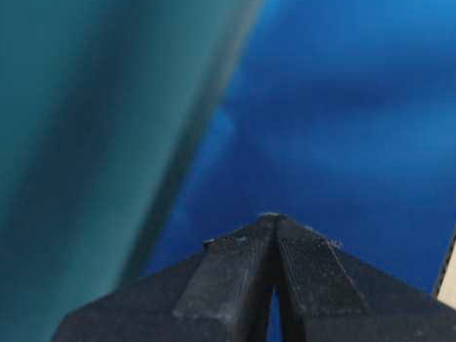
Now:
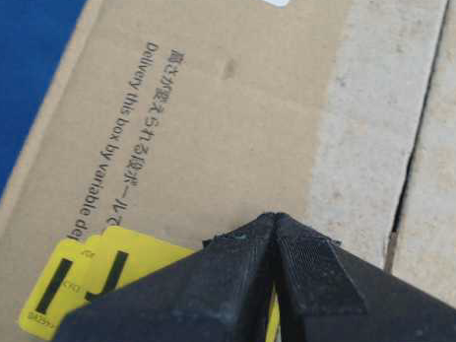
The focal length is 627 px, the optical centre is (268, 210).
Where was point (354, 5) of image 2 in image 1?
out of view
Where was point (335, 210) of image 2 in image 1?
out of view
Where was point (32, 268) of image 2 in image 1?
out of view
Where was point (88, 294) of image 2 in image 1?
out of view
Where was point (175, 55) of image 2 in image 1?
out of view
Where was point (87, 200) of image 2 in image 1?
out of view
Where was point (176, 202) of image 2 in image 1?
out of view
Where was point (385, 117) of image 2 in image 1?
out of view
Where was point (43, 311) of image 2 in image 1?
out of view
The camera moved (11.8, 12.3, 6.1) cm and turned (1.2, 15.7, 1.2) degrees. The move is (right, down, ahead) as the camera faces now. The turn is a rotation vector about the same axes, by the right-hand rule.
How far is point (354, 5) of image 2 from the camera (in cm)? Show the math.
Same point in image 1: out of view, so can't triangulate
Depth by eye ≈ 22.1 cm
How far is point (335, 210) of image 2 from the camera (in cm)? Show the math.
Same point in image 1: out of view, so can't triangulate
Depth by eye ≈ 20.2 cm
